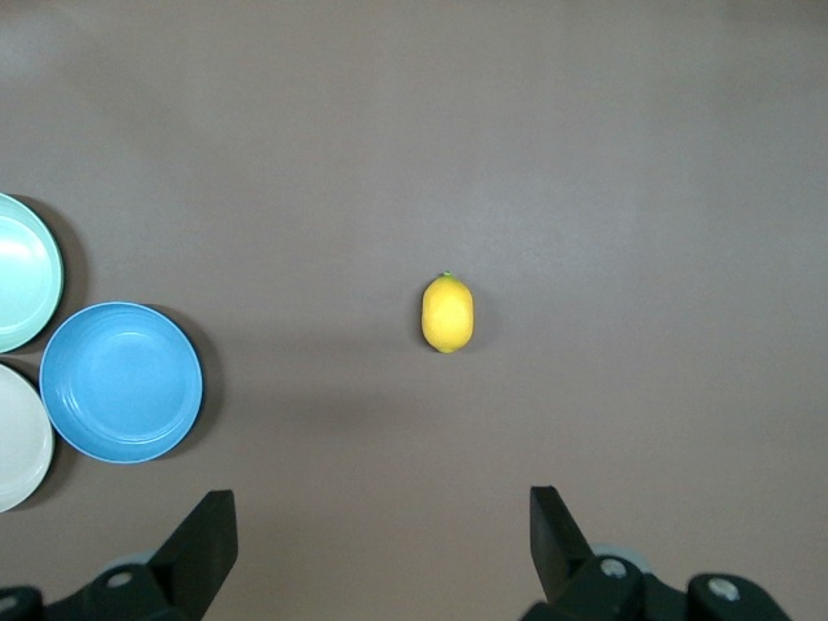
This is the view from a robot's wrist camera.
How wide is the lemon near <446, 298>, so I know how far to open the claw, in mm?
~57 millimeters
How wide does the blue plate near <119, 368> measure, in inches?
~7.8 inches
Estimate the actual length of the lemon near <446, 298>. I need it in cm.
~9.3 centimeters
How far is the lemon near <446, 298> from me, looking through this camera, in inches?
~21.9 inches
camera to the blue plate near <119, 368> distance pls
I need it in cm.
~61.9 centimeters
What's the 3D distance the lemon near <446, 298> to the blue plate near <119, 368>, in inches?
~16.4 inches
